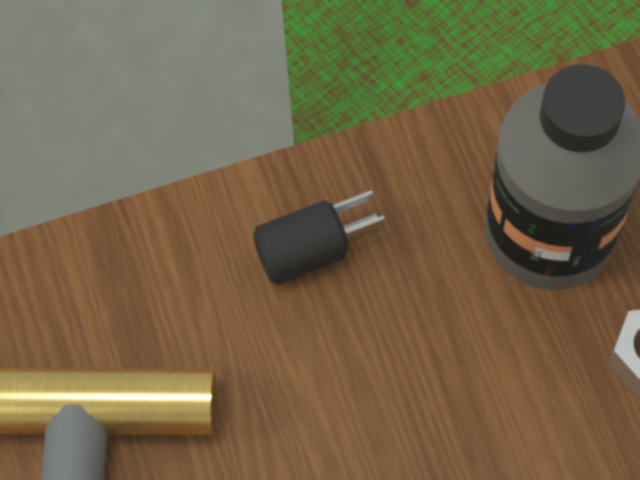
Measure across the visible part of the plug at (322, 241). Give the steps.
Real size ≈ 2.6 cm
Endpoints: (309, 206), (331, 263)
Size in pixels = √((331 − 309)² + (263 − 206)²) = 61 px
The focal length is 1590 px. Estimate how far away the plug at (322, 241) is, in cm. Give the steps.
Depth = focal length × real size ÷ size in pixels = 1590 × 2.6 ÷ 61 = 67.8 cm
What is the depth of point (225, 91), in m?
1.20
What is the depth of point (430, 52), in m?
1.66
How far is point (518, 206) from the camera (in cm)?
62.0
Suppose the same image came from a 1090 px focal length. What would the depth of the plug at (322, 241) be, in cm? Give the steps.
Depth = focal length × real size ÷ size in pixels = 1090 × 2.6 ÷ 61 = 46.5 cm
